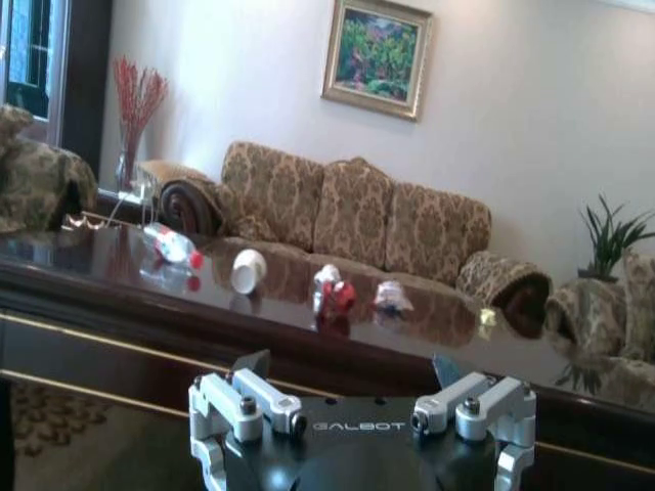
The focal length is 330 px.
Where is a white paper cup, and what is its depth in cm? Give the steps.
Pixel: (247, 270)
Opposite edges: (232, 264), (262, 279)
Apparent span = sqrt((262 - 232)^2 + (279 - 264)^2) = 34 px
Physical span ≈ 7.9 cm
Depth = focal length * physical span / apparent span = 330 * 7.9 / 34 = 76.7 cm
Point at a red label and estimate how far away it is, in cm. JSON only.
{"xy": [171, 246], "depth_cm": 93.8}
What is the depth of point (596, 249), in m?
2.688
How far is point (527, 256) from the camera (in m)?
2.867
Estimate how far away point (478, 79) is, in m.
2.839
